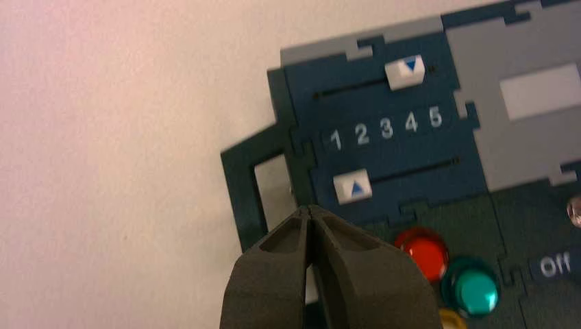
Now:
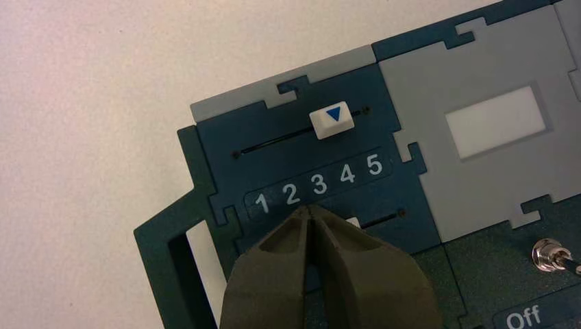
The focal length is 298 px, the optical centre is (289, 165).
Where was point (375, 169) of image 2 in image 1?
[435, 121]
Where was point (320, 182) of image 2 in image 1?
[388, 127]
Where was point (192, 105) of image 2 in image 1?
[282, 51]
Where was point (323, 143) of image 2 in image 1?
[393, 94]
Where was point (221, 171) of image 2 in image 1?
[303, 108]
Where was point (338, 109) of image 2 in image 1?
[413, 61]
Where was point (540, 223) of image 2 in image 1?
[577, 183]
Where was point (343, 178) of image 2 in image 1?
[408, 125]
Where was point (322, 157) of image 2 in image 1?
[391, 105]
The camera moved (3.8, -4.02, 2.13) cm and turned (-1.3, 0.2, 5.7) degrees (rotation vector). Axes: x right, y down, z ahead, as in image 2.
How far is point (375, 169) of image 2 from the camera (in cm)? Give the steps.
Match in image 1: (435, 121)
Lens distortion: small
With the camera's turn undone = (435, 121) rotated by (1.3, -0.2, -5.7) degrees = (429, 100)
Disparity in y = 100 - 169 = -69 px
Pixels from centre = 100 - 165 = -65 px
Depth = (focal length · move down - pixels from centre · move ahead) / disparity = (298 · (-4.02) - (-65) · 2.13) / (-69) = (-1197.96 - (-138.45)) / (-69) = -1059.51 / (-69) = 15.4 cm
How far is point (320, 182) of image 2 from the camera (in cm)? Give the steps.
Match in image 1: (388, 127)
Lens distortion: small
With the camera's turn undone = (388, 127) rotated by (1.3, -0.2, -5.7) degrees = (383, 111)
Disparity in y = 111 - 182 = -71 px
Pixels from centre = 111 - 165 = -54 px
Depth = (focal length · move down - pixels from centre · move ahead) / disparity = (298 · (-4.02) - (-54) · 2.13) / (-71) = (-1197.96 - (-115.02)) / (-71) = -1082.94 / (-71) = 15.3 cm
